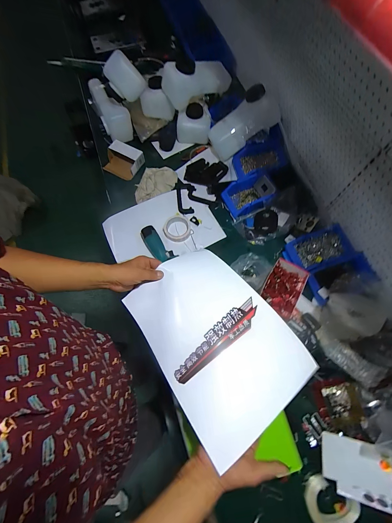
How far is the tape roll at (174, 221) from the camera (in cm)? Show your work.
Endpoints: (162, 229), (191, 229)
True span ≈ 10.4 cm
Apparent span = 191 - 162 = 29 px
Focal length ≈ 230 px
Distance from the camera = focal length * true span / apparent span = 230 * 10.4 / 29 = 82.5 cm
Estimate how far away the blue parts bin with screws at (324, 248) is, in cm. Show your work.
Endpoints: (286, 259), (347, 237)
True span ≈ 22.1 cm
Apparent span = sqrt((347 - 286)^2 + (259 - 237)^2) = 65 px
Distance from the camera = focal length * true span / apparent span = 230 * 22.1 / 65 = 78.2 cm
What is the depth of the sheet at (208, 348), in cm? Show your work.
Endpoints: (140, 285), (264, 432)
True span ≈ 42.9 cm
Apparent span = sqrt((264 - 140)^2 + (432 - 285)^2) = 192 px
Distance from the camera = focal length * true span / apparent span = 230 * 42.9 / 192 = 51.4 cm
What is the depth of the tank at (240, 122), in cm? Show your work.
Endpoints: (211, 145), (274, 98)
True span ≈ 30.0 cm
Apparent span = sqrt((274 - 211)^2 + (145 - 98)^2) = 79 px
Distance from the camera = focal length * true span / apparent span = 230 * 30.0 / 79 = 87.3 cm
